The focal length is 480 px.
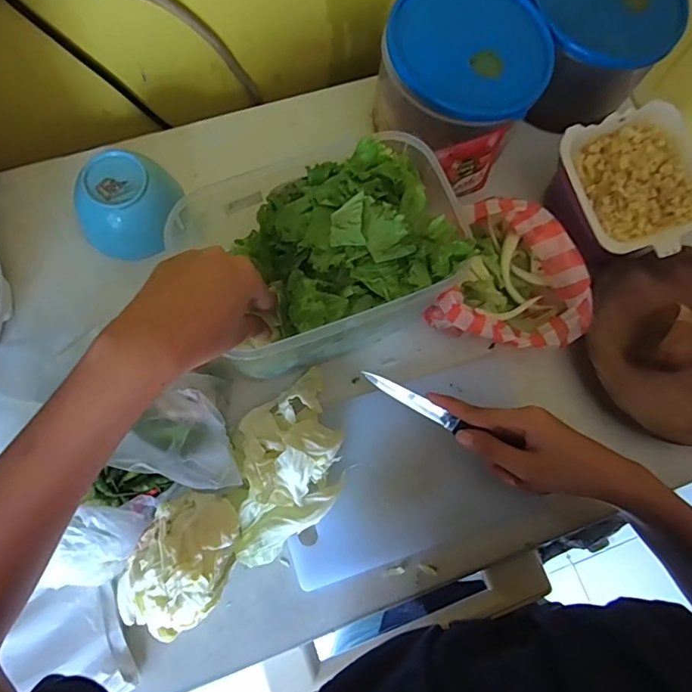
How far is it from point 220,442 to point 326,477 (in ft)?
0.315

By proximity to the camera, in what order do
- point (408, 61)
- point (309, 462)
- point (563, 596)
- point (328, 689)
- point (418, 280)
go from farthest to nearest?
point (563, 596) > point (408, 61) > point (309, 462) > point (418, 280) > point (328, 689)

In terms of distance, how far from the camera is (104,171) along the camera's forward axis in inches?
17.18

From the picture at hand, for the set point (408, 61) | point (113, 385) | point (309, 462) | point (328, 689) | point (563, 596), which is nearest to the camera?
point (113, 385)

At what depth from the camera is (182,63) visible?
0.527m

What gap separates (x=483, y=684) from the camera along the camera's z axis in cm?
25.6

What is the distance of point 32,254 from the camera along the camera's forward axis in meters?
0.468

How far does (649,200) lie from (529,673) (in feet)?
1.390

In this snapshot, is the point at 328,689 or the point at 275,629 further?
the point at 275,629

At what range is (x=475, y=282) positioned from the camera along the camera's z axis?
444 mm

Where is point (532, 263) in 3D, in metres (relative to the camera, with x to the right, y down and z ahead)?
(0.173, -0.074, 0.465)

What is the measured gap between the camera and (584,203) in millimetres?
457

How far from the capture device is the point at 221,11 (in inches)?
19.43

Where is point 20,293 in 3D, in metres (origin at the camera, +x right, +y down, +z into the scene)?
(-0.305, -0.047, 0.451)

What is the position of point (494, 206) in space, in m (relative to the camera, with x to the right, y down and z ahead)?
(0.132, -0.122, 0.450)

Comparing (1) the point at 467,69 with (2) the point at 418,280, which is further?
(1) the point at 467,69

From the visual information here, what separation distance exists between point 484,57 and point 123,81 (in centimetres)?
35.8

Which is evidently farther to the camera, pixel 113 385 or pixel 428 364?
pixel 428 364

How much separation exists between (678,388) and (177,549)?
1.527 feet

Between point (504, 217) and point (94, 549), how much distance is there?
17.27 inches

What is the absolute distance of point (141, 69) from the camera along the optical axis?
51.9 centimetres

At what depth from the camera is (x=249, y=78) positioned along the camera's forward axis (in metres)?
0.566

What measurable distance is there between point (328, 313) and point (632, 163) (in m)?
0.338
